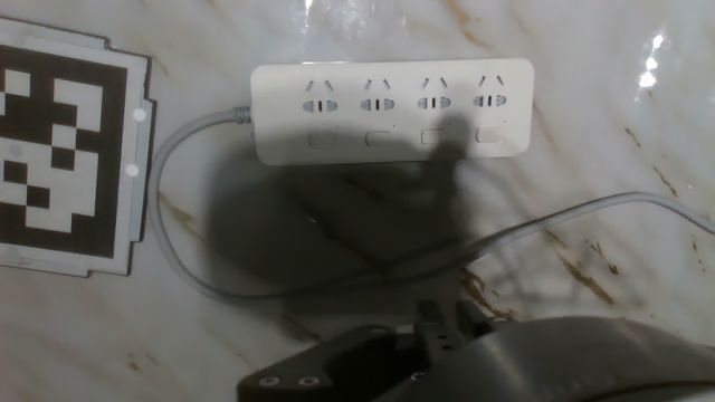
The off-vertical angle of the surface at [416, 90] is 89 deg.
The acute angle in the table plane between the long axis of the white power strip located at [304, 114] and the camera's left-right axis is 1 deg.
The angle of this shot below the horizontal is 74 deg.
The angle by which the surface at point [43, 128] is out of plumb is 89 deg.
